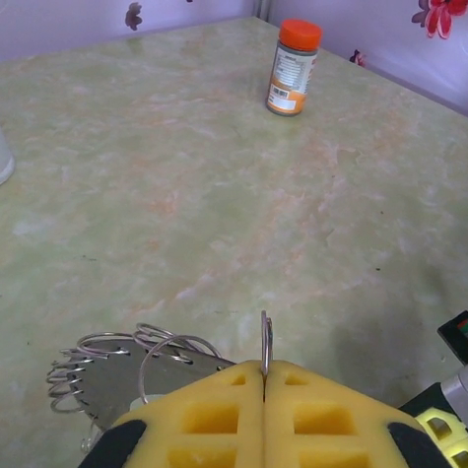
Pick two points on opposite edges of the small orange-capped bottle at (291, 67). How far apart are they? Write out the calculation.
Real size ≈ 4.9 cm
Edge pixels: (273, 63), (311, 72)
Size in pixels = √((311 - 273)² + (72 - 63)²) = 39 px
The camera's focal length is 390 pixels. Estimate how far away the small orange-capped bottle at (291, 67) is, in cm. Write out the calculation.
Distance from the camera = focal length × real size / size in pixels = 390 × 4.9 / 39 = 49.0 cm
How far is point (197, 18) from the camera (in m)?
0.738
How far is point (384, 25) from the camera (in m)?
0.705
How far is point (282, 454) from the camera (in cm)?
5.6
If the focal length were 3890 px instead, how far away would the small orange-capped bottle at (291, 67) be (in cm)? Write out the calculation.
Distance from the camera = focal length × real size / size in pixels = 3890 × 4.9 / 39 = 488.7 cm
